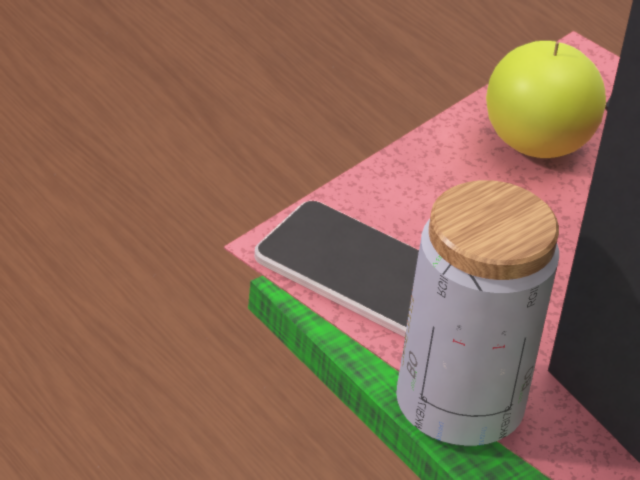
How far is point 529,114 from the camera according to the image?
1.38 meters

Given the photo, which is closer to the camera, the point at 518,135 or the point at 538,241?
the point at 538,241

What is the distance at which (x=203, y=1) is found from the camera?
277.7 cm

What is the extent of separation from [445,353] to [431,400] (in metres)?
0.04

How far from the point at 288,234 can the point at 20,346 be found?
3.182ft

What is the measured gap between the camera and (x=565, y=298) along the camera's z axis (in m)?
1.22

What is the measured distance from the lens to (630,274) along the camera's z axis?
1161 mm

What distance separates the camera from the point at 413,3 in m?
2.82

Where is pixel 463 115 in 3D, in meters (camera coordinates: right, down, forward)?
(0.104, -0.090, 1.458)

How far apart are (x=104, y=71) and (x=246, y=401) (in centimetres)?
61.9

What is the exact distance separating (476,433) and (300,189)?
1311 millimetres

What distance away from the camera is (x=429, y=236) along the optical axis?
1141 millimetres

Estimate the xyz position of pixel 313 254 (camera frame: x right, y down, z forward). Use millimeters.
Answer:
(-4, 9, 1316)

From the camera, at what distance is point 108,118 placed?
256.2 cm

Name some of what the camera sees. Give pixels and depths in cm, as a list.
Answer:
- jar [477,312]: 113.2 cm

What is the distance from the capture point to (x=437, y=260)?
113.3 cm

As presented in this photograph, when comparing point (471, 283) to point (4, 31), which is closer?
point (471, 283)

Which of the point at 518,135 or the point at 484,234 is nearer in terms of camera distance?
the point at 484,234
